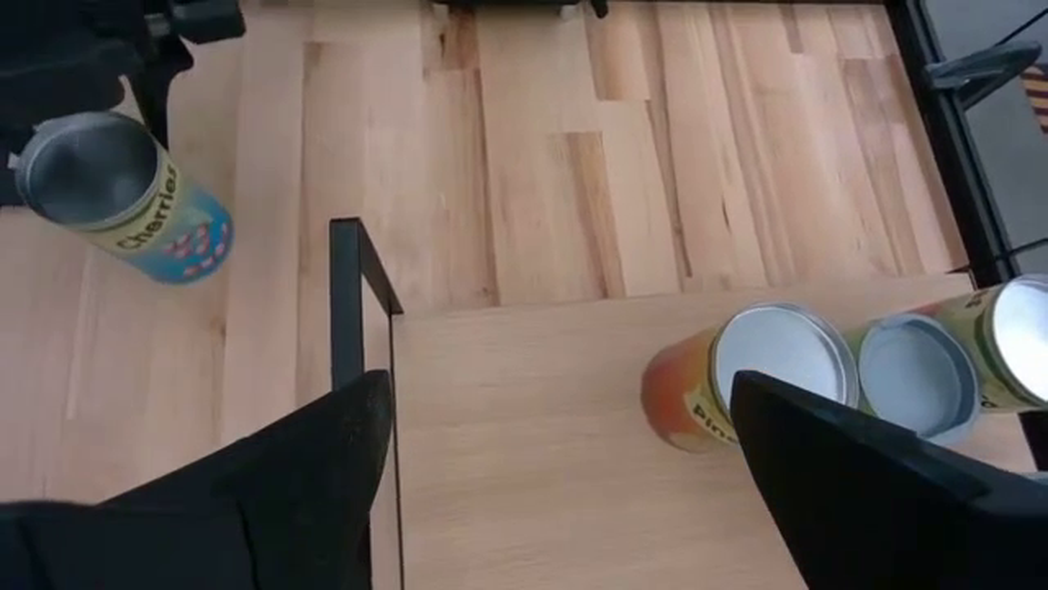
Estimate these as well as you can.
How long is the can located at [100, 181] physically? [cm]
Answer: Somewhere around 12.0 cm.
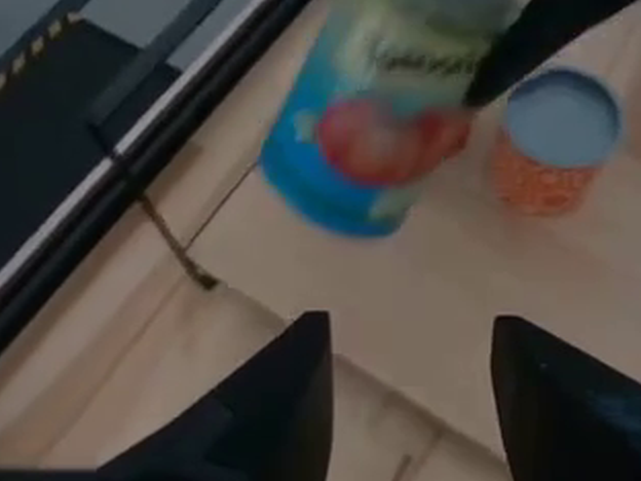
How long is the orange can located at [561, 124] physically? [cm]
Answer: Somewhere around 8.0 cm.
